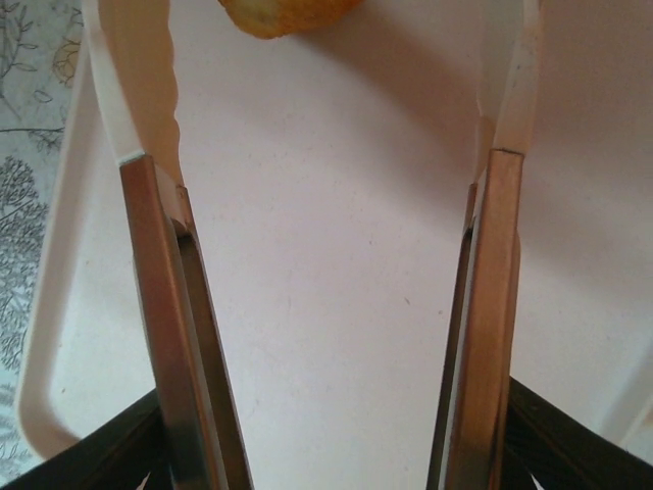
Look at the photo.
Of pixel (172, 314) and pixel (297, 195), which lies nearer to the camera? Use a full sentence.
Answer: Looking at pixel (172, 314) and pixel (297, 195), the camera sits closer to pixel (172, 314).
What's the z-distance of pixel (597, 286) from the camera? [centimeters] Use a full sentence.
Answer: From the viewpoint of this photo, pixel (597, 286) is 17.6 cm away.
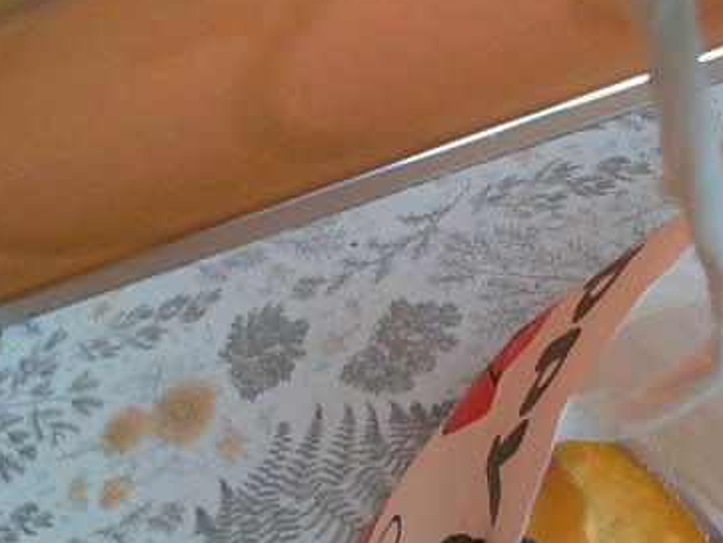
What's the z-distance of pixel (102, 50) from the camera? [centimeters] Use a full sentence.
Answer: From the viewpoint of this photo, pixel (102, 50) is 46.4 cm away.
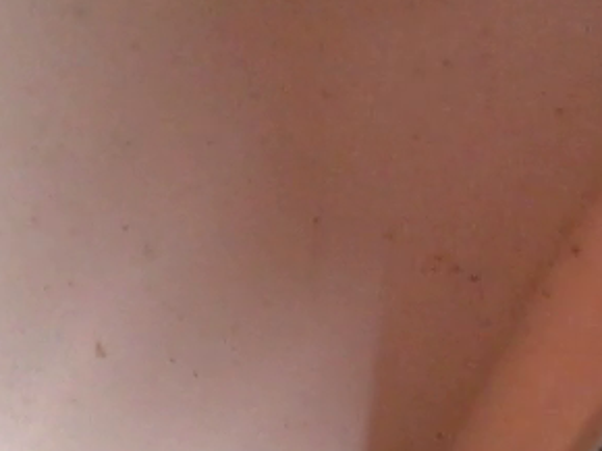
What's the z-distance of pixel (11, 34) from the camera? [centimeters] Use a full sentence.
Answer: From the viewpoint of this photo, pixel (11, 34) is 9.3 cm away.
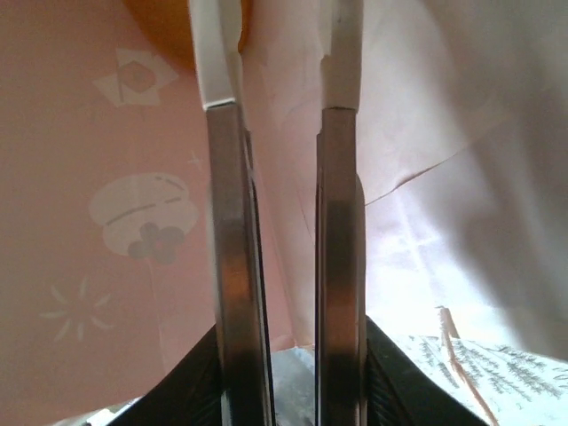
What's the z-distance of pixel (458, 321) from the camera? [centimeters] Use a full sentence.
Answer: From the viewpoint of this photo, pixel (458, 321) is 20.4 cm away.
